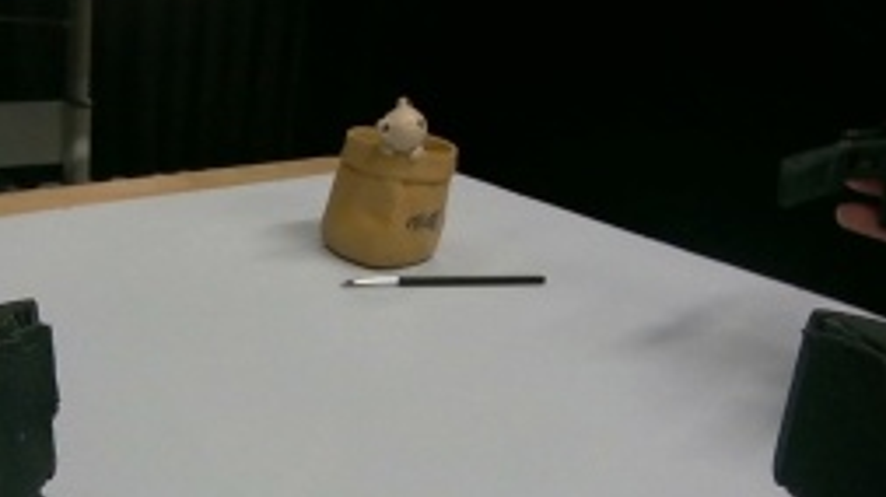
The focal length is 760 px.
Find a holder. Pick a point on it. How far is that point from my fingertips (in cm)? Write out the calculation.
Where the fingertips would meet: pixel (408, 359), depth ≈ 11.4 cm
Holder: pixel (390, 197), depth ≈ 47.6 cm
Forward = object depth - fingertip depth = 47.6 - 11.4 = 36.2 cm
Right of the fingertips ≈ 2.0 cm
Down from the fingertips ≈ -7.7 cm
Total distance = sqrt(forward^2 + right^2 + down^2) = sqrt(36.2^2 + 2.0^2 + (-7.7)^2) = 37.1 cm
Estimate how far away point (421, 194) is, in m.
0.48
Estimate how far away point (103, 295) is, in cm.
39.7
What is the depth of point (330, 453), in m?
0.30
